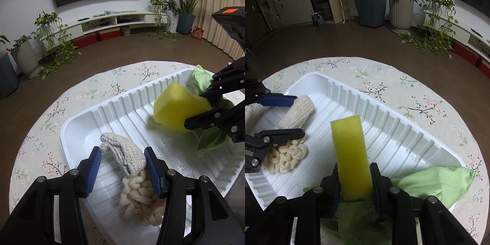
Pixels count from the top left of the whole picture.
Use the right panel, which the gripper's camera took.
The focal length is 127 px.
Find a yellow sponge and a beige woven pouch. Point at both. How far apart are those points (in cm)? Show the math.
Yellow sponge: at (350, 154), depth ≈ 9.4 cm
Beige woven pouch: at (298, 113), depth ≈ 14.8 cm
Gap across the image ≈ 8.1 cm
Depth gap = 14.8 - 9.4 = 5.4 cm
Distance = √(gap across the image² + depth gap²) = √(8.1² + 5.4²) = 9.7 cm
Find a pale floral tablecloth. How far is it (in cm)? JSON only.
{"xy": [418, 94], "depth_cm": 17.8}
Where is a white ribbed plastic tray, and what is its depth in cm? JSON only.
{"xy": [397, 131], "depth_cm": 14.6}
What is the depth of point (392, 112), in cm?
13.7
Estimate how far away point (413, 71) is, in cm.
83.3
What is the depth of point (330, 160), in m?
0.155
